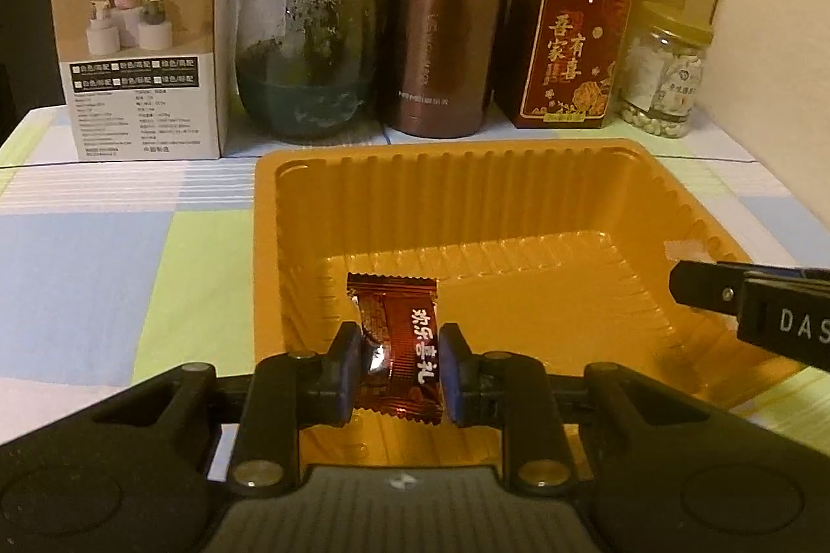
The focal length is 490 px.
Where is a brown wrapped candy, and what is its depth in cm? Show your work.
Location: (399, 344)
Endpoints: (391, 276), (397, 417)
Apparent span = √((397 - 391)² + (417 - 276)²) = 141 px
Physical span ≈ 4.6 cm
Distance = focal length × physical span / apparent span = 490 × 4.6 / 141 = 16.0 cm
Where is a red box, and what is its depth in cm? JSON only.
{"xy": [579, 50], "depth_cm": 42.9}
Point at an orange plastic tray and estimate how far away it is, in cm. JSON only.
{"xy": [644, 194], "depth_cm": 31.1}
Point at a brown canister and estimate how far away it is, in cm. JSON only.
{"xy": [445, 31], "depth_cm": 38.9}
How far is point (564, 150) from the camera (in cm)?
31.6
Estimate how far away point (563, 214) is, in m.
0.34
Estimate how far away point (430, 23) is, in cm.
38.5
